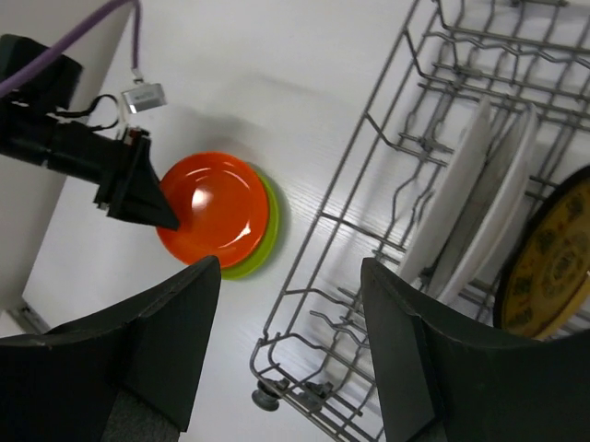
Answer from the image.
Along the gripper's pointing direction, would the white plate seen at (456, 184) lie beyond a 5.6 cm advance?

Yes.

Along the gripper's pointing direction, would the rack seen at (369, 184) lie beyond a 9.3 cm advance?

Yes.

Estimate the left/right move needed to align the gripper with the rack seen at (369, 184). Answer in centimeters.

right by 8.0

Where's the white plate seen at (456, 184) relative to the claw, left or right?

right

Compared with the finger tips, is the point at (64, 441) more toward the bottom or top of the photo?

Bottom.

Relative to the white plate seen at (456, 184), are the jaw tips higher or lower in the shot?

Lower.

